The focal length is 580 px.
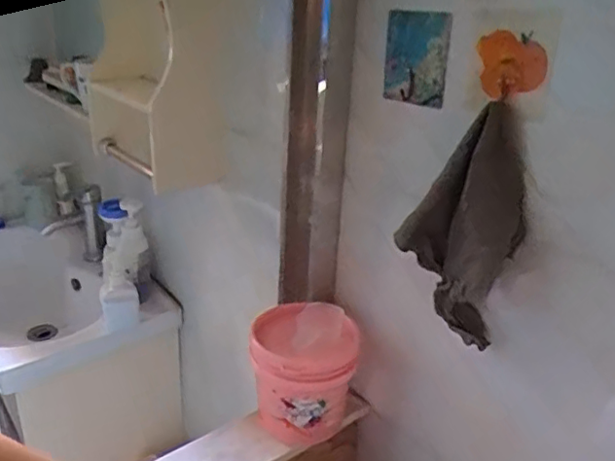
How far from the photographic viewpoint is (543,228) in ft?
1.630

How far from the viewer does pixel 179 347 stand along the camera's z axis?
3.624ft

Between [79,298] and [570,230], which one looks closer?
[570,230]

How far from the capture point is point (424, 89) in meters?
0.570

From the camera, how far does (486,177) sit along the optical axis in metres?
0.492

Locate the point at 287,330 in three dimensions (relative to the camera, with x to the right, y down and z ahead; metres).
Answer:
(-0.023, 0.113, 0.657)

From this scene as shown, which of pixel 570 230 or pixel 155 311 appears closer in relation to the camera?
pixel 570 230

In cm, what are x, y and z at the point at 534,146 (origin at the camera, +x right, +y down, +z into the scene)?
(18.6, -6.9, 48.4)

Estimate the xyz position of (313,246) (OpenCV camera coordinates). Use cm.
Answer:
(0.8, 2.1, 75.4)

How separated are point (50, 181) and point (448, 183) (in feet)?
3.478

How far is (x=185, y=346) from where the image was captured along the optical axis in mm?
1104

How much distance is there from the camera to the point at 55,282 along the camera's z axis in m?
1.240

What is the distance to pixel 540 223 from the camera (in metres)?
0.498

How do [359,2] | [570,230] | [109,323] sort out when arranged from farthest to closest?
[109,323] > [359,2] > [570,230]

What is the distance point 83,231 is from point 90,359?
315mm

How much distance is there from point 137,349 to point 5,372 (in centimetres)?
22.5

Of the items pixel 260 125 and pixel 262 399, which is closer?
pixel 262 399

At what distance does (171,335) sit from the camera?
1.107 m

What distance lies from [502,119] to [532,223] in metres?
0.092

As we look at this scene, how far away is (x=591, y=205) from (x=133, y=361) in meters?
0.831

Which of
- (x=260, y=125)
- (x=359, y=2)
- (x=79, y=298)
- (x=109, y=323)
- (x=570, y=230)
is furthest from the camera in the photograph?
(x=79, y=298)

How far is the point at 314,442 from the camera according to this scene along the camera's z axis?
0.664 m

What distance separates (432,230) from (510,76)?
0.496 feet
